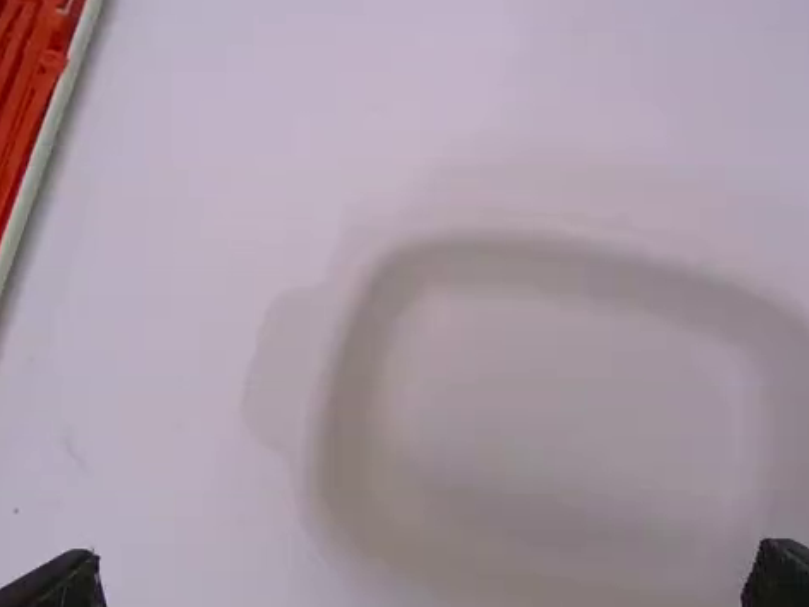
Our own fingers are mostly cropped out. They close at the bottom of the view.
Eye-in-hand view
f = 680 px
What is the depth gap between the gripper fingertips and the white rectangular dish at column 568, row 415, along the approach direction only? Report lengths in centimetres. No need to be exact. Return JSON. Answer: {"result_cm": 16}
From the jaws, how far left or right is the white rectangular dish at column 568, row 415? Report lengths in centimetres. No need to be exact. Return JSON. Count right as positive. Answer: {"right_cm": 6}
